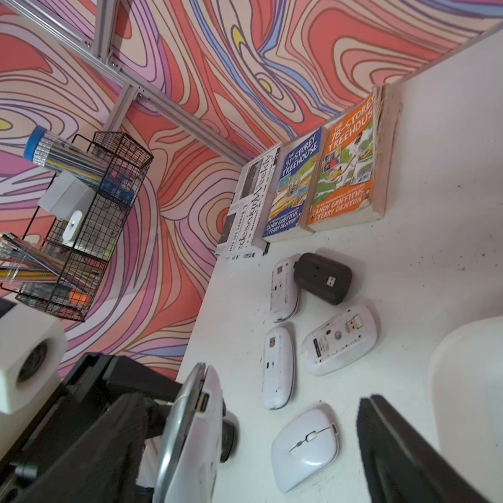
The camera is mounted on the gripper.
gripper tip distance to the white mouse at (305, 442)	296 mm.
